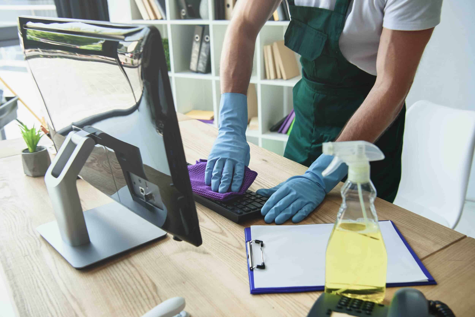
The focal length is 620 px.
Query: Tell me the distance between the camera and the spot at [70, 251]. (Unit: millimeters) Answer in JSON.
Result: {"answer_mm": 1157}
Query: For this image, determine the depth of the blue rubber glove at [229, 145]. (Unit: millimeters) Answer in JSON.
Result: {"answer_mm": 1513}
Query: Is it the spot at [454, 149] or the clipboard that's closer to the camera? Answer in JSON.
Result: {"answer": "clipboard"}
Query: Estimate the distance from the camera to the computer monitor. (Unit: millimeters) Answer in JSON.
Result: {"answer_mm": 1069}
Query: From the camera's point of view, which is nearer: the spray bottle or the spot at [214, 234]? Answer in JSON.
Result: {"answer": "spray bottle"}
